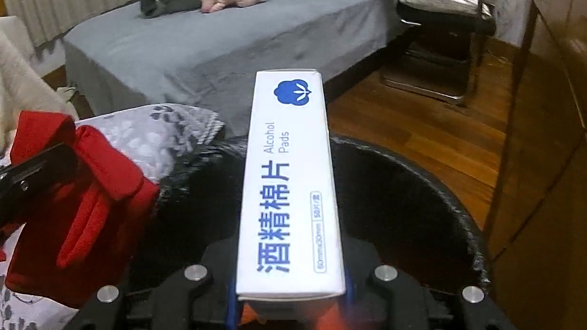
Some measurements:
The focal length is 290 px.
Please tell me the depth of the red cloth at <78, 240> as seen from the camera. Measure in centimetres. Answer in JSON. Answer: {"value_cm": 10.7}
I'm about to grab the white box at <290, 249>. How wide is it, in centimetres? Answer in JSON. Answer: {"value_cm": 3.0}
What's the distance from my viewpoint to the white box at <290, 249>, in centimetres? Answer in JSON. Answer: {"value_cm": 8.1}
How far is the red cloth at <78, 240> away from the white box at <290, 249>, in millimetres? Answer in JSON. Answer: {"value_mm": 105}
